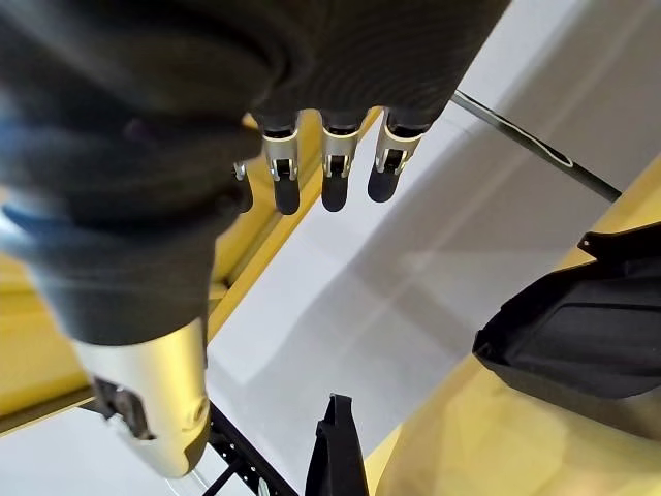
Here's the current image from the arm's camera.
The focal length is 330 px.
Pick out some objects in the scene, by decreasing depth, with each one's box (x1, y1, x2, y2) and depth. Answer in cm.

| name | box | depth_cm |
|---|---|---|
| black metal pole | [451, 90, 622, 203] | 69.7 |
| black metal pole | [210, 403, 297, 496] | 60.9 |
| yellow plastic bin | [366, 159, 661, 496] | 31.0 |
| black fabric bag | [473, 223, 661, 440] | 24.0 |

